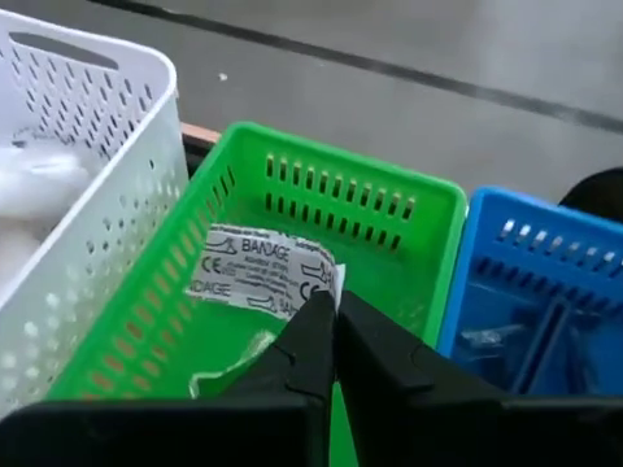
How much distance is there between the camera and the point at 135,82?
0.192 m

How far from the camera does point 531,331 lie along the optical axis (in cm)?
19.3

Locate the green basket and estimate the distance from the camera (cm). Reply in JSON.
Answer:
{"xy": [303, 222], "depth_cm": 22.4}

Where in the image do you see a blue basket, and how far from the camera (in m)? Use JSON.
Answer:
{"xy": [561, 299], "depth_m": 0.199}

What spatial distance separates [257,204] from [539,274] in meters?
0.141

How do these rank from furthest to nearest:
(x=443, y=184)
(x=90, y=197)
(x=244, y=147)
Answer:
1. (x=244, y=147)
2. (x=443, y=184)
3. (x=90, y=197)

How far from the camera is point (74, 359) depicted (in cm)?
13.7

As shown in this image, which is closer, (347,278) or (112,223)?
(112,223)

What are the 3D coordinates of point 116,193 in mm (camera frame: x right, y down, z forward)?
(-71, -14, 152)

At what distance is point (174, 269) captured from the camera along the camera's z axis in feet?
0.572

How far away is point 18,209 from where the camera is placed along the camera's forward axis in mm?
166

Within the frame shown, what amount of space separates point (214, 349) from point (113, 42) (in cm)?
14.5

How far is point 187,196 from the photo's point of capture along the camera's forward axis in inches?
6.82

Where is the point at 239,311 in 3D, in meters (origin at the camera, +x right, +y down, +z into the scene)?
(-0.035, 0.038, 0.204)

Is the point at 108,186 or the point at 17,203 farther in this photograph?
the point at 17,203

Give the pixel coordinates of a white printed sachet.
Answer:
(257, 270)

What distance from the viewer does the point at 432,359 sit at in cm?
6.9

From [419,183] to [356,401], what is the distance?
119 millimetres

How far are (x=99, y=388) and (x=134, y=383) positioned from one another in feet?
0.068

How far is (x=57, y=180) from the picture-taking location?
0.538ft
